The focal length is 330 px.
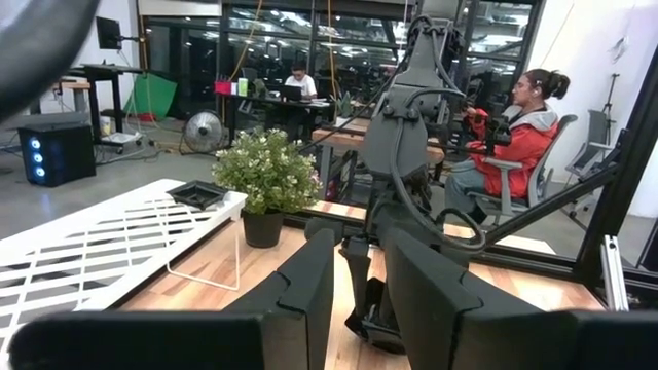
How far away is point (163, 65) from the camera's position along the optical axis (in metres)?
4.349

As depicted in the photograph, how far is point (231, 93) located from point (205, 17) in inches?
48.13

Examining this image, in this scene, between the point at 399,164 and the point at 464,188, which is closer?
the point at 399,164

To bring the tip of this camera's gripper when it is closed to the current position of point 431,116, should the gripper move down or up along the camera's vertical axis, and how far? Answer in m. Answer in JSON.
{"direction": "up", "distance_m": 0.095}

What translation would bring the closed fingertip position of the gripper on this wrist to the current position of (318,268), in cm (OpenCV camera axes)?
(-1.3, -0.1, -3.4)

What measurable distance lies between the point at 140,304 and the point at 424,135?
16.56 inches

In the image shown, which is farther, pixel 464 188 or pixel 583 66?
pixel 583 66

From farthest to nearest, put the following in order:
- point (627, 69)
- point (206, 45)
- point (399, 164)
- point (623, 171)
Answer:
1. point (206, 45)
2. point (627, 69)
3. point (623, 171)
4. point (399, 164)

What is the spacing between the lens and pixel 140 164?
3.284m

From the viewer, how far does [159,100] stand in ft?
14.108

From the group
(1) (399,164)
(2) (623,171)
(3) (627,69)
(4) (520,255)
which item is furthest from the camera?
(3) (627,69)

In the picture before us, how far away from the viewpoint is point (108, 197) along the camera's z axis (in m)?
2.519

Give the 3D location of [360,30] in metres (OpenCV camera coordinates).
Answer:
(0.340, -1.842, 3.862)

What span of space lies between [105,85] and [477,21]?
4221 mm

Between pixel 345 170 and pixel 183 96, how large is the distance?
9.521 feet

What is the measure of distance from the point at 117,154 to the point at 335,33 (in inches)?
107.64

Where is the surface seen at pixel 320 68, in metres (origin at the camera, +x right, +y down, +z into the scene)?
(-0.132, -1.454, 4.025)

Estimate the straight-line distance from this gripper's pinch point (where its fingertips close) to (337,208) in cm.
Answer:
71.3

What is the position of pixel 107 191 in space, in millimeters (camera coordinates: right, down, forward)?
(-1772, 25, 2617)

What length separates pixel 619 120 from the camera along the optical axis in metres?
3.490

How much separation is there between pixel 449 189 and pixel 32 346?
2.328m

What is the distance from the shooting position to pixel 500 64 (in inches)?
153.99

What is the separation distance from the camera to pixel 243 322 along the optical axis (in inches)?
1.38

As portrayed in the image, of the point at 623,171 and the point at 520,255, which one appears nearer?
the point at 623,171

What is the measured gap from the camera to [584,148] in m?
3.270

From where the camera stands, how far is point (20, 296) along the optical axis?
24.0cm

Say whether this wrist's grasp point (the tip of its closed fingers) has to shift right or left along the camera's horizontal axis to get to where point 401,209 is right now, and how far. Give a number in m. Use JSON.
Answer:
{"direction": "right", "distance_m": 0.062}
